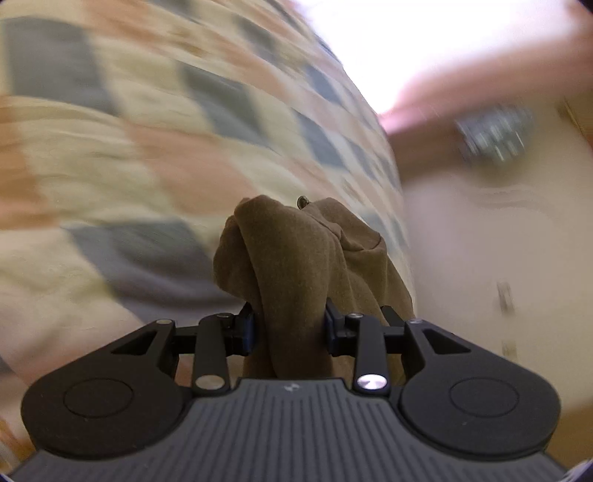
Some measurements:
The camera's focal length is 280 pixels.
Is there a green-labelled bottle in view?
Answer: Nope.
